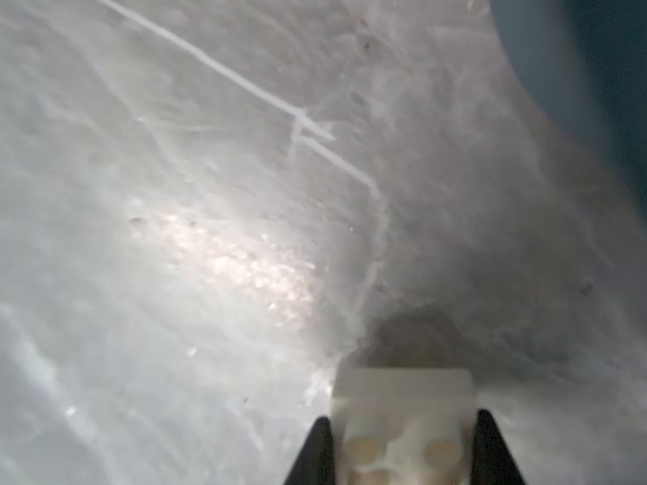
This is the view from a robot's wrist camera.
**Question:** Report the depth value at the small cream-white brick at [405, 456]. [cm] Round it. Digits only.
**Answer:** 9

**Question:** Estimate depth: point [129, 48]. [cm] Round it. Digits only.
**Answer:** 9

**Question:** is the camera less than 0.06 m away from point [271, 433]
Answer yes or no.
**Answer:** no

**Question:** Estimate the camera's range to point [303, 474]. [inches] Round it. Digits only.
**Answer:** 3

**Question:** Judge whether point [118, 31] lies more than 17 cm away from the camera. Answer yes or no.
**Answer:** no

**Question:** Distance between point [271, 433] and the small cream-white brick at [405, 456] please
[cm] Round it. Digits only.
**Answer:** 5

